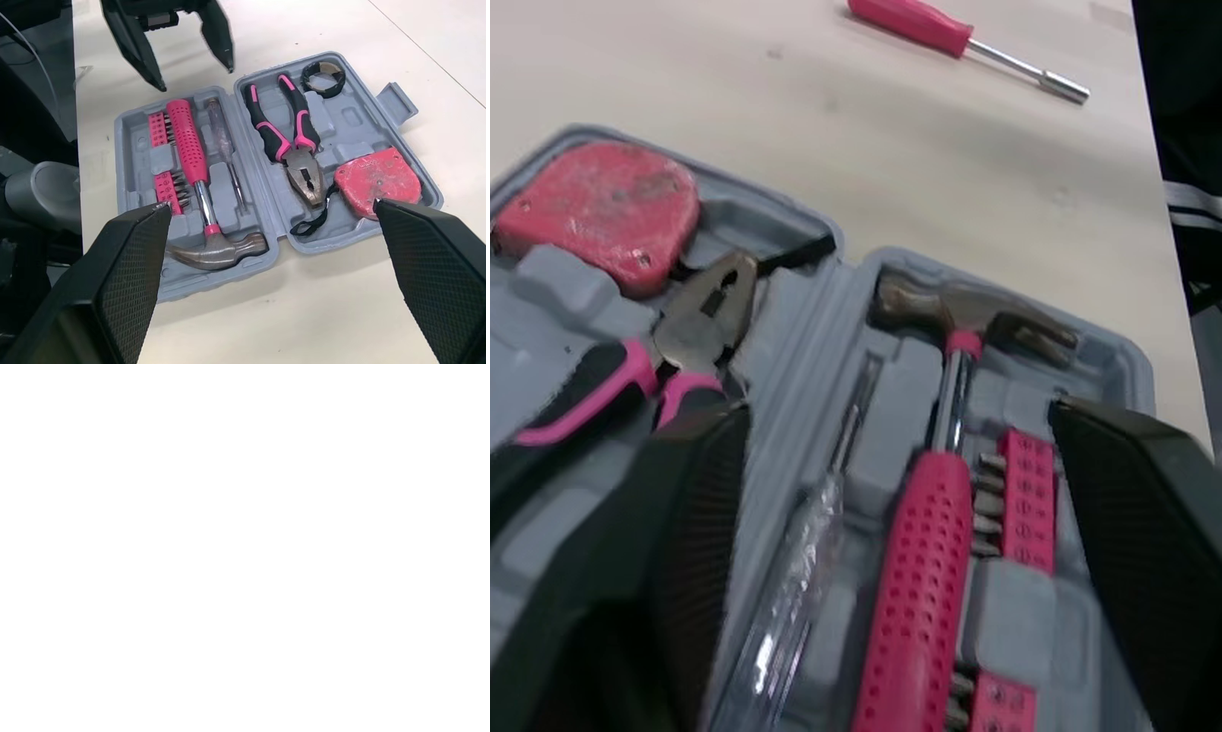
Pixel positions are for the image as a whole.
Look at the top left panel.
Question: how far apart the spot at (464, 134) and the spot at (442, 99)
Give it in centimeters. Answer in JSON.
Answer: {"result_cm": 4.5}

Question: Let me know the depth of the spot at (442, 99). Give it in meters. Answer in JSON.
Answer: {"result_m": 0.288}

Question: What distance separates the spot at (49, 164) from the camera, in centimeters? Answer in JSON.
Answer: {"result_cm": 37.9}

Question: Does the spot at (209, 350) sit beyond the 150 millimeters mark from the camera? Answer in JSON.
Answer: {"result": true}

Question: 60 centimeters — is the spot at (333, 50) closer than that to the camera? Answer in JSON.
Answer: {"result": true}

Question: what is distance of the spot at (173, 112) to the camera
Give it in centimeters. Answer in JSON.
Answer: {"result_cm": 30.1}

